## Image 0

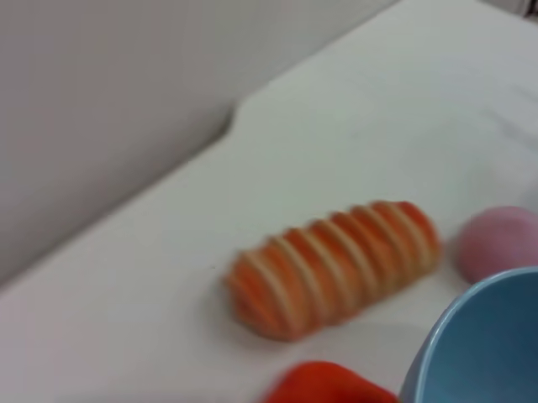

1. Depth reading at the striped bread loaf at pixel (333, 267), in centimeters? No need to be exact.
Roughly 30 cm from the viewpoint.
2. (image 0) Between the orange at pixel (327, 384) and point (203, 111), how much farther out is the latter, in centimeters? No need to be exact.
Roughly 20 cm farther from the camera.
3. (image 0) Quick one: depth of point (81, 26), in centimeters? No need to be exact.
It's about 29 cm away.
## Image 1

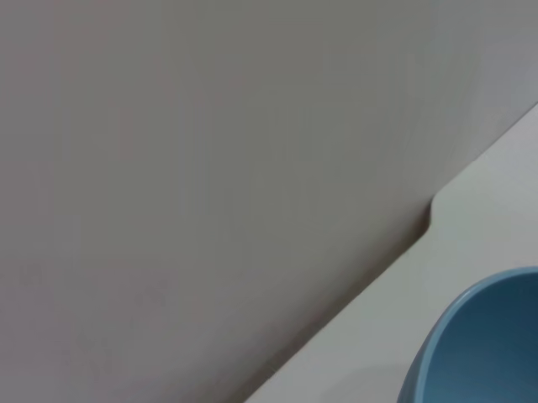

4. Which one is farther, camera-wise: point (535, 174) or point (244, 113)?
Farther: point (535, 174)
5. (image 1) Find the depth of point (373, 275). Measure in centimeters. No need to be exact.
About 49 cm from the camera.
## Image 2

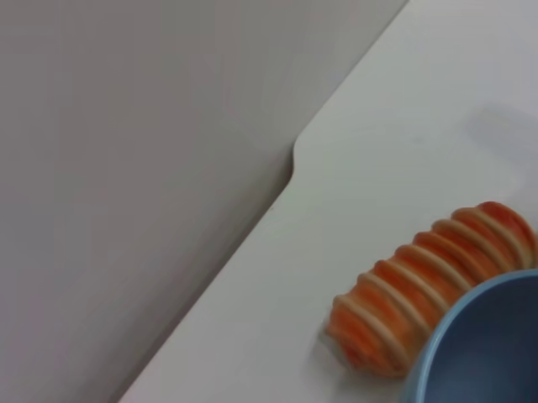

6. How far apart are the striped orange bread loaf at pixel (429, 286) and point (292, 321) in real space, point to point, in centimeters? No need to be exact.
Around 10 cm, point to point.
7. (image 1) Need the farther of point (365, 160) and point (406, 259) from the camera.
Point (406, 259), I'd say.
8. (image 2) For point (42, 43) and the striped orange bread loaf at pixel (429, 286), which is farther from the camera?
The more distant is the striped orange bread loaf at pixel (429, 286).
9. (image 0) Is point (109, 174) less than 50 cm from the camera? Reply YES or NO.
YES
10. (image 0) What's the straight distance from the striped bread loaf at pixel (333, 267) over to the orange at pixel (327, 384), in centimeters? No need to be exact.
That's roughly 8 cm.
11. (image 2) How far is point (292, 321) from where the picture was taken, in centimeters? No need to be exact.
That's 35 cm.
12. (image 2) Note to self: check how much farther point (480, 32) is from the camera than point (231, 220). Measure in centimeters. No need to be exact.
Roughly 11 cm farther from the camera.
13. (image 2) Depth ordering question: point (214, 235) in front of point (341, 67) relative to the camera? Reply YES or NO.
YES
